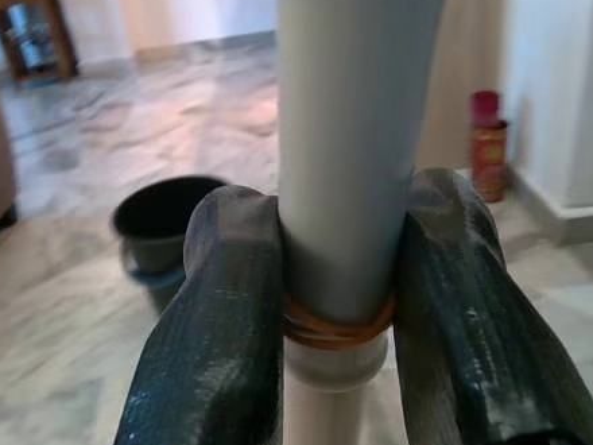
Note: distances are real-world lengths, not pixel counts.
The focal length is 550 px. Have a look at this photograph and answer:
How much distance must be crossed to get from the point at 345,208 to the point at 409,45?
0.077 feet

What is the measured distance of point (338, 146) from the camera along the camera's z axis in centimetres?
7.1

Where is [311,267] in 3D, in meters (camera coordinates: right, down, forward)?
(0.002, 0.007, 0.085)

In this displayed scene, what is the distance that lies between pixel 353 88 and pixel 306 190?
0.67 inches

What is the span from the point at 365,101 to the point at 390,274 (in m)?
0.031

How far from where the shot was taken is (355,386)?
10.4 centimetres

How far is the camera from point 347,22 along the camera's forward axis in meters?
0.062

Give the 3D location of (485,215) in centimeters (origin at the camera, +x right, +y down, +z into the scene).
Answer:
(2.9, -0.1, 8.5)

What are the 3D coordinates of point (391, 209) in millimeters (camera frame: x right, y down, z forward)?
(14, -2, 79)

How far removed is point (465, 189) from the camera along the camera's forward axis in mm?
90

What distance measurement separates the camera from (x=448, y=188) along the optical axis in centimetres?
8.9

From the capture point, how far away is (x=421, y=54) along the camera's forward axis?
67 millimetres

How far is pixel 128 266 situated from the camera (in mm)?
1196

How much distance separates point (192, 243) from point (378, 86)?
36 mm

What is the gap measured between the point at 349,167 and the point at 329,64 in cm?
1.4

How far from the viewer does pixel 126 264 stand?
3.942 feet

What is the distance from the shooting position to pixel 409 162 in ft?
0.253
